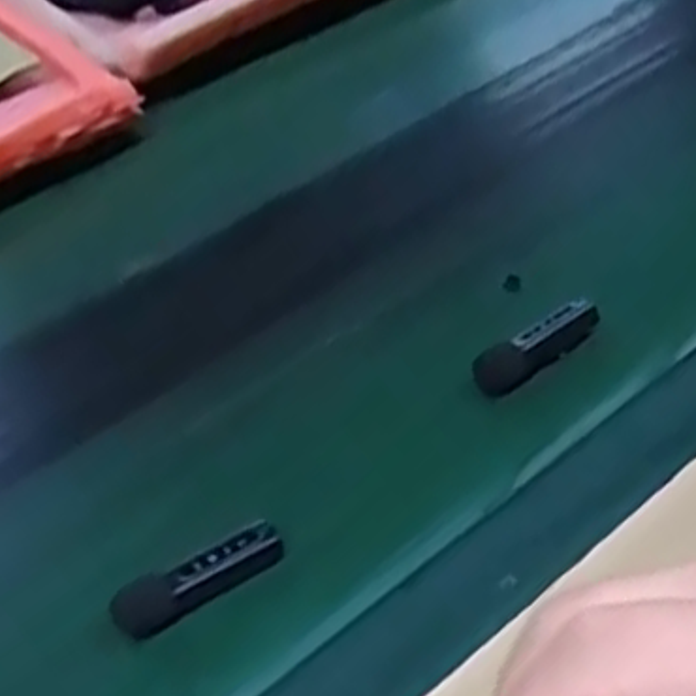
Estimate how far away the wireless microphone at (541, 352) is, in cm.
52.5
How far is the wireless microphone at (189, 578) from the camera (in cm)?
44.1
